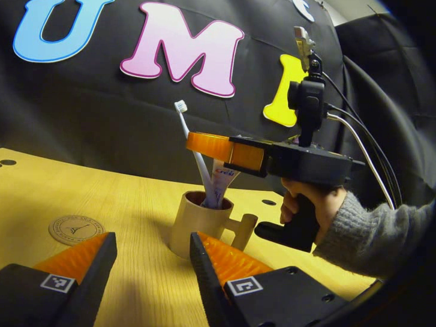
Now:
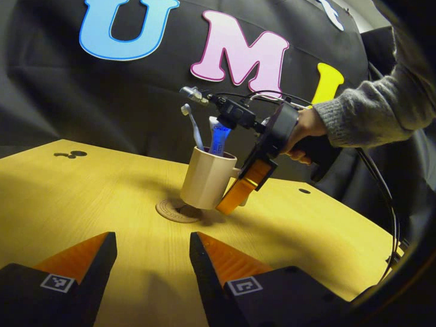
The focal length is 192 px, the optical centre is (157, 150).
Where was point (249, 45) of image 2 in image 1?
[192, 36]
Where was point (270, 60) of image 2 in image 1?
[219, 51]
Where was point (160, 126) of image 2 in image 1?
[92, 131]
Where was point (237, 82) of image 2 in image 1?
[176, 78]
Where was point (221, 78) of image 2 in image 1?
[157, 74]
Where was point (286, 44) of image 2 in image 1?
[240, 34]
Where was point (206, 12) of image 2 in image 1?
[144, 4]
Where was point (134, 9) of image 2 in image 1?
[68, 8]
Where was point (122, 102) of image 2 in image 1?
[52, 107]
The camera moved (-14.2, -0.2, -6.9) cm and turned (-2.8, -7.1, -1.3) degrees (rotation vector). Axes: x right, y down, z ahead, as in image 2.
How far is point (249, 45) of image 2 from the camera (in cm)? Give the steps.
Same point in image 1: (192, 36)
Lens distortion: too large to triangulate
Estimated depth ≈ 51.6 cm
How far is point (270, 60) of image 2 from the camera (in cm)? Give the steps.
Same point in image 1: (219, 51)
Lens distortion: too large to triangulate
Estimated depth ≈ 53.2 cm
